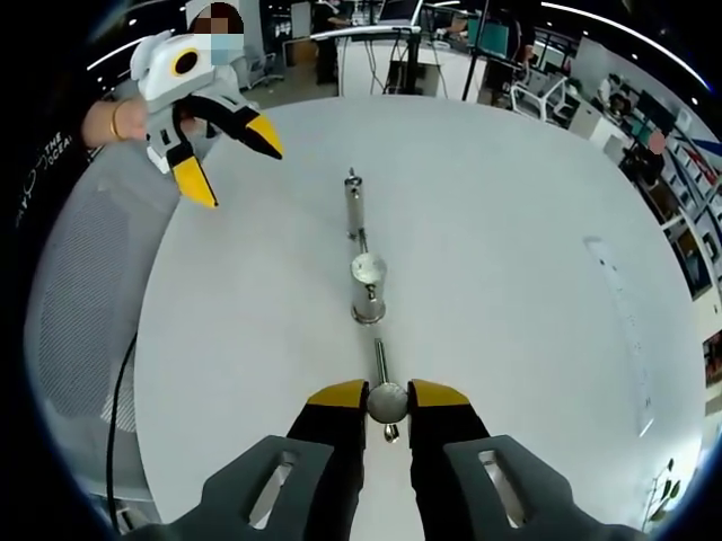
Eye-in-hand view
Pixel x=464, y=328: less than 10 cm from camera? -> nope
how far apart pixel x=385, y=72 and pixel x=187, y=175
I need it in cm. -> about 197.9 cm
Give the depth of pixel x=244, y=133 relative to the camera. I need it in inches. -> about 6.2 in
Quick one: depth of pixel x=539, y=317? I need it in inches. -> about 7.2 in
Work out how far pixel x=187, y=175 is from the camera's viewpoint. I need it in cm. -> about 12.2 cm
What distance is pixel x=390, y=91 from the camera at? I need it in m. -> about 1.784 m
